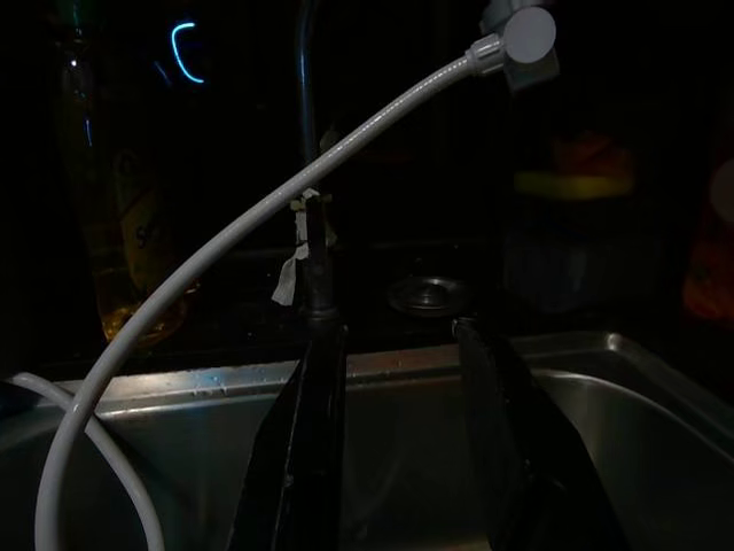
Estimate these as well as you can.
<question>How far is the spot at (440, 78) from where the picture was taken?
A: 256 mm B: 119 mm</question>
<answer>A</answer>
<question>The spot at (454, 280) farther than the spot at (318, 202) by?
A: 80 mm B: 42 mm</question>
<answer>A</answer>
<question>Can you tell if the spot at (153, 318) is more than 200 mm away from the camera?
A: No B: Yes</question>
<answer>B</answer>
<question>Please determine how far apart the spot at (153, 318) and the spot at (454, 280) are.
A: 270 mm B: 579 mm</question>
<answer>A</answer>
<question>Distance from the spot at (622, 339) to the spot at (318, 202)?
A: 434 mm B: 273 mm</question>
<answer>B</answer>
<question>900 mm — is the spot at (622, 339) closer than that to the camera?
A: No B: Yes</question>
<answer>B</answer>
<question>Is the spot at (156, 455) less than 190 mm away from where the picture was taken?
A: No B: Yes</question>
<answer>A</answer>
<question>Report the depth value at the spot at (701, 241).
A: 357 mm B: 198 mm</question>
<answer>A</answer>
